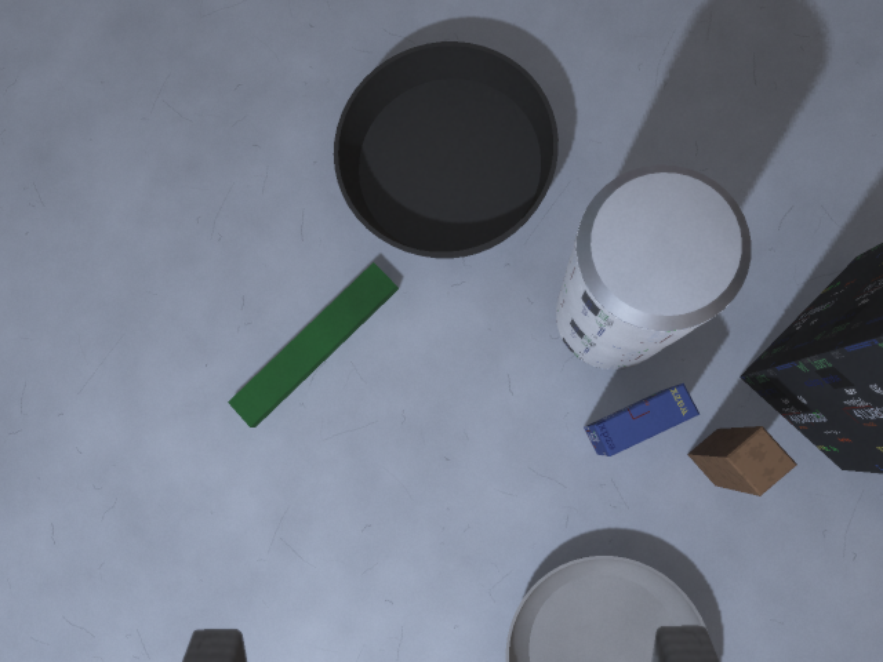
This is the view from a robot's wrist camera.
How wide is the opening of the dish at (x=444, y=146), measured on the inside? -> Around 103 mm.
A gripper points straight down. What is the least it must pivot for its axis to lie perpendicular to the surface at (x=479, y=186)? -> Around 0 degrees.
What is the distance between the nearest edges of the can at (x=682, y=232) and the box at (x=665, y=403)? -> Around 16 mm.
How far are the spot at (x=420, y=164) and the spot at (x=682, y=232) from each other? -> Around 181 mm.
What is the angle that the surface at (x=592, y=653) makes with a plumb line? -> Around 90 degrees.
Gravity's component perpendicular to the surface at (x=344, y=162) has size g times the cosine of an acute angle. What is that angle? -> Around 77 degrees.
